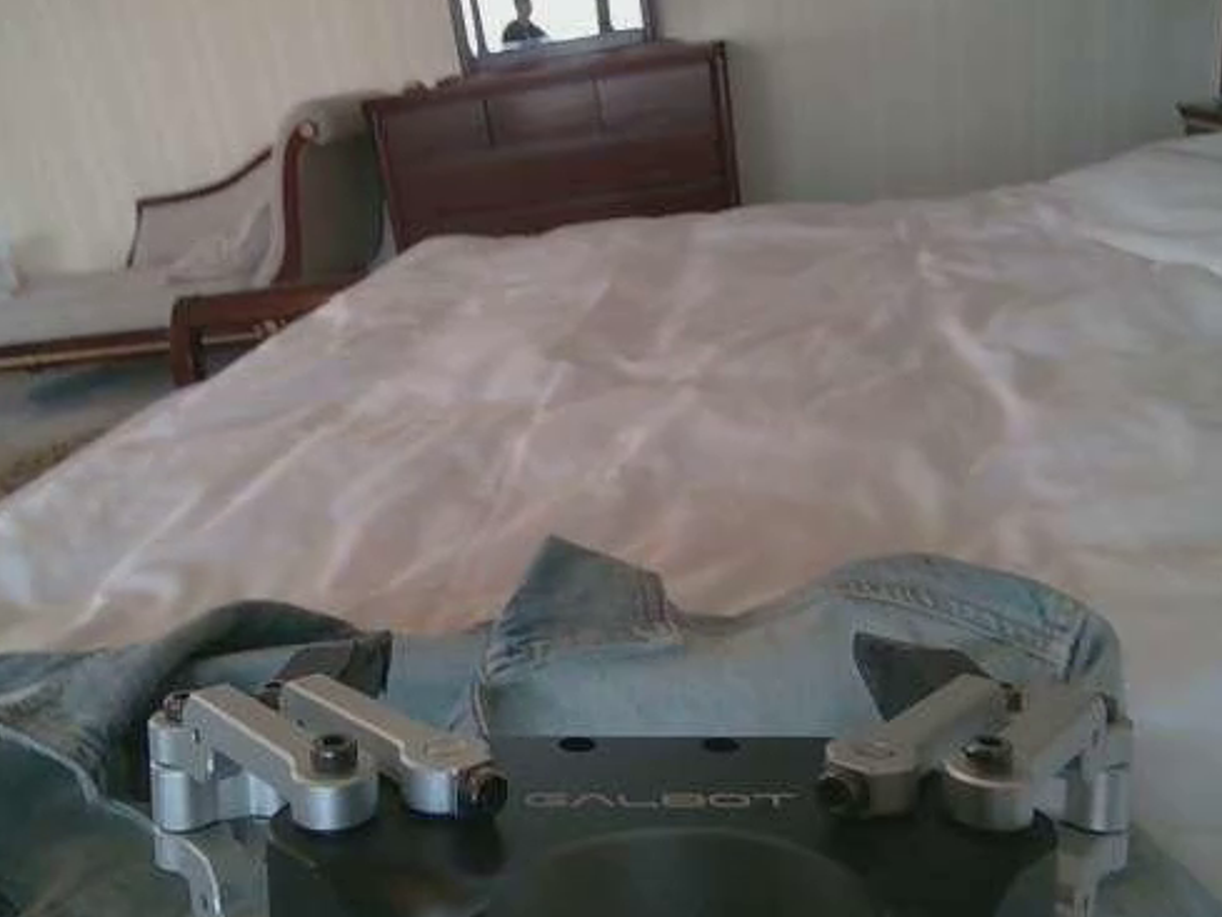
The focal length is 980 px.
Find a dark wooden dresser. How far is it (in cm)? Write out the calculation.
Position in the image: (608, 133)
Endpoints: (380, 165), (730, 120)
Apparent size = sqrt((730 - 380)**2 + (165 - 120)**2) = 353 px
True size ~ 110.5 cm
Depth = focal length * true size / apparent size = 980 * 110.5 / 353 = 306.8 cm
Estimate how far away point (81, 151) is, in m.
3.740
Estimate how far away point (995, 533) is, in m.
0.568
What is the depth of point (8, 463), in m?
2.954
